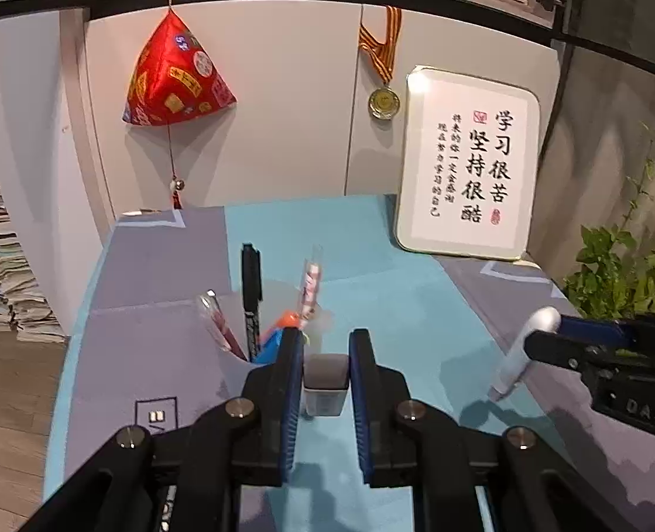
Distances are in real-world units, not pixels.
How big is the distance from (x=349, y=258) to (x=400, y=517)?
0.298 m

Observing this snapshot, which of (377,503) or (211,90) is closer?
(377,503)

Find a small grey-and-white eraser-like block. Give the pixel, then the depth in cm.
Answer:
[326,385], 12.1 cm

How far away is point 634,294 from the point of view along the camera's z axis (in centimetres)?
53.2

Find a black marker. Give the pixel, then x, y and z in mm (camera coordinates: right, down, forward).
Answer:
(251, 303), at (-52, 26, 245)

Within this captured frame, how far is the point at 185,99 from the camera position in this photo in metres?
0.472

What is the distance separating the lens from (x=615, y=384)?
109mm

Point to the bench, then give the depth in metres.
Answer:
(387, 288), 0.399 metres

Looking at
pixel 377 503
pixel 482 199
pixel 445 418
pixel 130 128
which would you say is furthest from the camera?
pixel 130 128

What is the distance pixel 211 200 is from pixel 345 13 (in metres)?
0.463

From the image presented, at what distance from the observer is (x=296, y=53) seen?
0.567 m

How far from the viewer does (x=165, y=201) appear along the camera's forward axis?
27.44 inches

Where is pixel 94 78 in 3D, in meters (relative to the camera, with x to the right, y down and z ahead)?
(-0.436, -0.341, 0.496)

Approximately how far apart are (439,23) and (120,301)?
722 mm

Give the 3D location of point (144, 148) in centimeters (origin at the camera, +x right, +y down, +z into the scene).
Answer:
(-36.0, -22.6, 61.3)

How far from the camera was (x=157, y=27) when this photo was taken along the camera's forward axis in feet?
1.550

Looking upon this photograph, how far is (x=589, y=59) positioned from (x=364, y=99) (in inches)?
24.61

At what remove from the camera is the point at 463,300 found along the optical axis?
1.283 ft

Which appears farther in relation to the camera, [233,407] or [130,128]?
[130,128]

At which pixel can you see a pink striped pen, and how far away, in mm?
(310, 288), 234 mm

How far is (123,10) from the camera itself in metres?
0.448
